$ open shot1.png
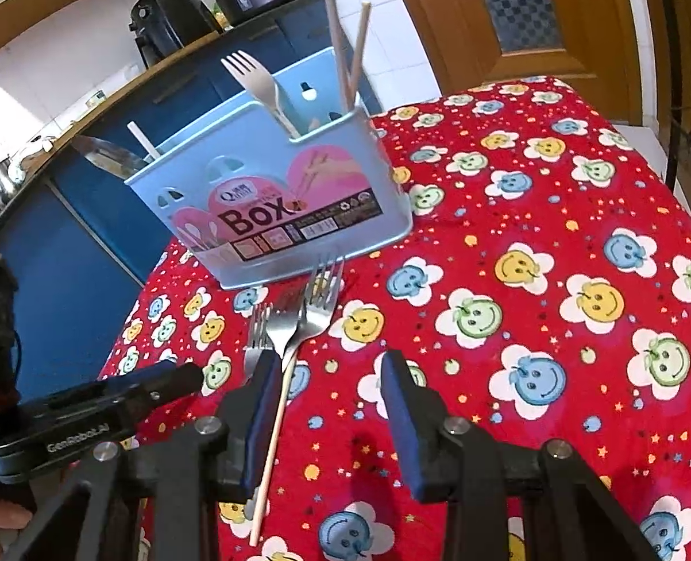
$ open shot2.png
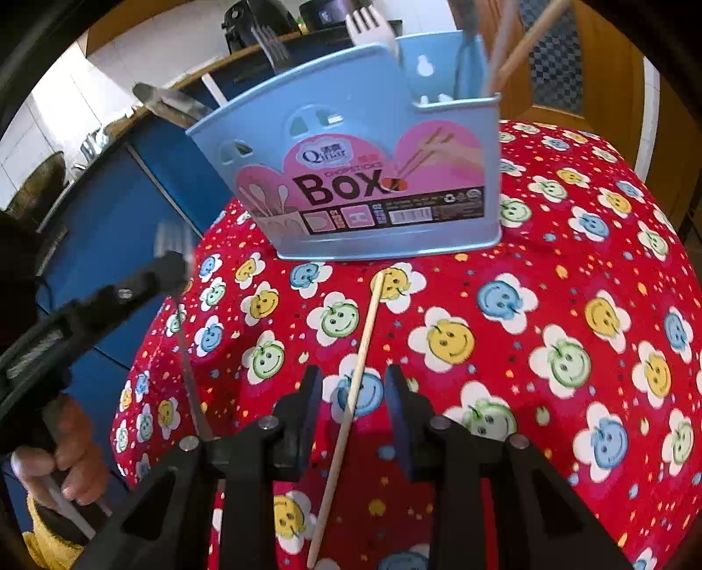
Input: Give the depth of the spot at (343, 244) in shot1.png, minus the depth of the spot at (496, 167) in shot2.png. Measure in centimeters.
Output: 14.8 cm.
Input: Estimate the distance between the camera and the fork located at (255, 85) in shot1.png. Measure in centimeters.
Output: 22.2 cm.
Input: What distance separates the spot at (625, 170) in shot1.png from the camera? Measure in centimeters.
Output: 20.0 cm.
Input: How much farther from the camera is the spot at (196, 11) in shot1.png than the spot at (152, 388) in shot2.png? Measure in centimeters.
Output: 60.4 cm.
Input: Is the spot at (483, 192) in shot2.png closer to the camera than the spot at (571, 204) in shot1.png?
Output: Yes.
